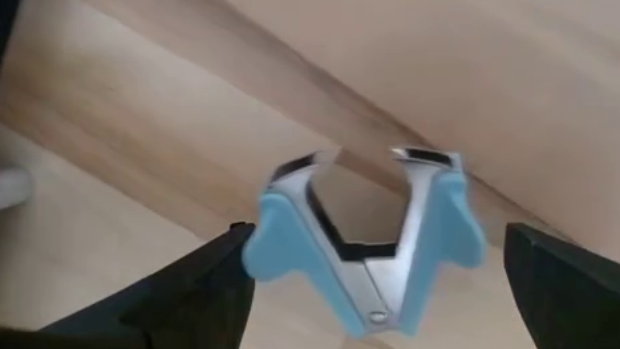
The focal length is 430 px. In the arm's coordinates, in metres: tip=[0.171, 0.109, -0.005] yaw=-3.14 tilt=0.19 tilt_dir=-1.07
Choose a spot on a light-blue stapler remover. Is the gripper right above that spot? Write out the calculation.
Light-blue stapler remover: at (380, 284)
Where the gripper would land: (385, 246)
Error right in the image ≈ -0.001 m
Error up in the image ≈ -0.007 m
Image right, in the arm's axes = (cos(yaw), sin(yaw)) = (cos(-3.14), sin(-3.14)) = (-1.000, -0.002)
Image up, in the arm's axes = (-sin(yaw), cos(yaw)) = (0.002, -1.000)
Move = error right · image right + error up · image up = -0.001 · (-1.000, -0.002) + (-0.007) · (0.002, -1.000) = (0.001, 0.007) m
Target = tip + move = (0.171, 0.109) + (0.001, 0.007) = (0.172, 0.116) m
Length of the move = √(0.001² + 0.007²) = 0.007 m
Lined up (within 0.02 m)? 0.007 < 0.02, so yes
